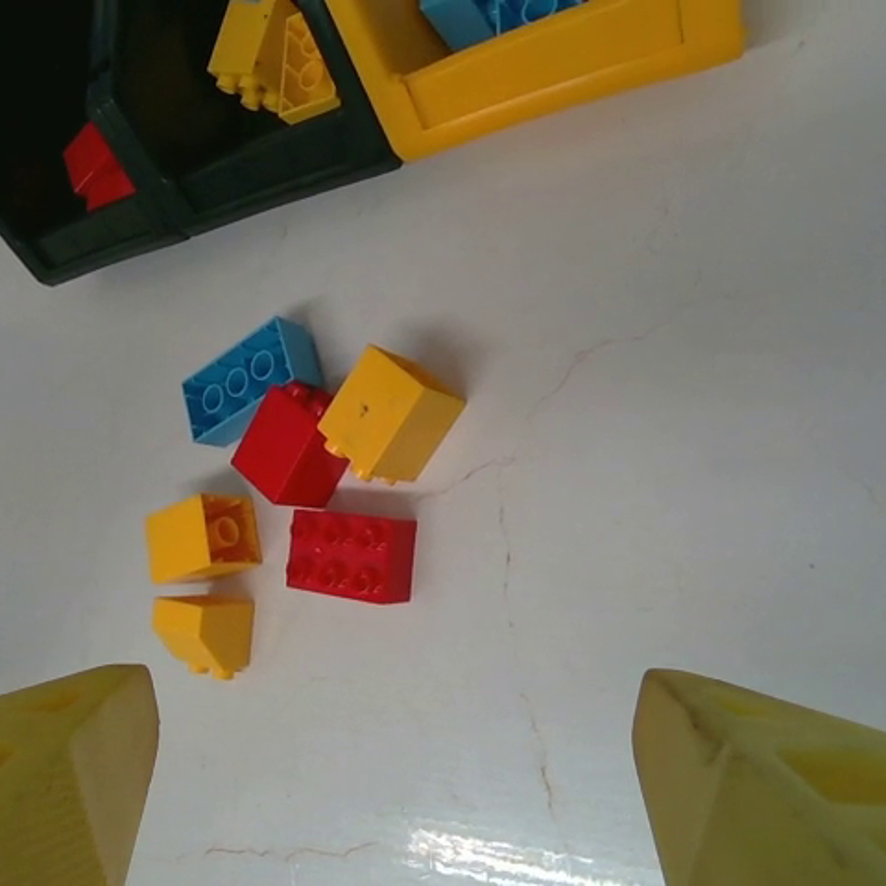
In this photo, the way the legos @ (x=353, y=550) must go, left or right, to reach the containers @ (x=538, y=76) is right.
In image terms, the vertical direction the containers @ (x=538, y=76) must move to reach the legos @ (x=353, y=550) is down.
